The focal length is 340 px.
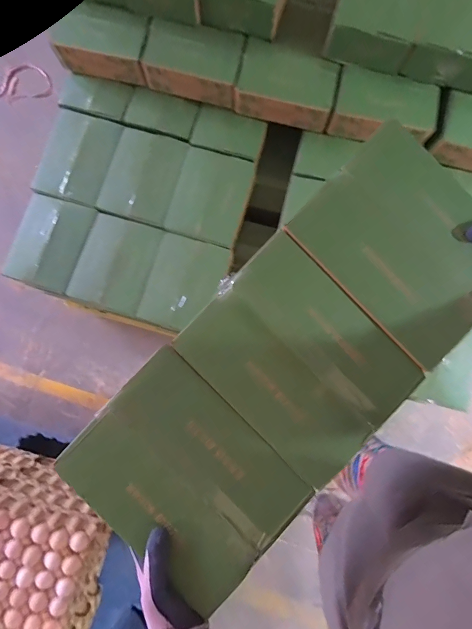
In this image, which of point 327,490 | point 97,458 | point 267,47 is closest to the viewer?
point 97,458

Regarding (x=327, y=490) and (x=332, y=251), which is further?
(x=327, y=490)

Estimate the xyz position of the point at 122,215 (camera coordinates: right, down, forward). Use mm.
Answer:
(-317, -275, 958)

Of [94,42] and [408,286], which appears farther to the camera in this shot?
[94,42]

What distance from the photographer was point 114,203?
96.2 centimetres

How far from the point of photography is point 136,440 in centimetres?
38.8

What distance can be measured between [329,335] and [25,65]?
6.560 ft

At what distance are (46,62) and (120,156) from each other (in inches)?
43.34

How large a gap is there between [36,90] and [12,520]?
5.745 ft

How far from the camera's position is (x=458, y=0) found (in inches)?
32.98

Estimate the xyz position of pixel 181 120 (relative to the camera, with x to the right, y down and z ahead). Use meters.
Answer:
(-0.170, -0.603, 1.068)

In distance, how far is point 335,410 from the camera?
1.300 feet

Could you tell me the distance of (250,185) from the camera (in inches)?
38.82

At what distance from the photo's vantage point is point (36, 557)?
82.8cm

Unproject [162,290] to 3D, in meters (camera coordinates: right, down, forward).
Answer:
(-0.196, -0.064, 0.910)

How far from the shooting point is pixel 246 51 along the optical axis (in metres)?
0.939

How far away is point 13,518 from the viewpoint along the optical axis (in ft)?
2.760

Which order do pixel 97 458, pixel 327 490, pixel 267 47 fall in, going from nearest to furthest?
pixel 97 458 < pixel 267 47 < pixel 327 490

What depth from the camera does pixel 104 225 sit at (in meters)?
0.961

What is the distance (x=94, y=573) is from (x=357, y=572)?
0.865 m

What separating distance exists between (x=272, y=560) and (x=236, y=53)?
1.629 m

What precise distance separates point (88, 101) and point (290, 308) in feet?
3.274

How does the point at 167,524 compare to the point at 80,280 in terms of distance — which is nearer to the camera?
the point at 167,524
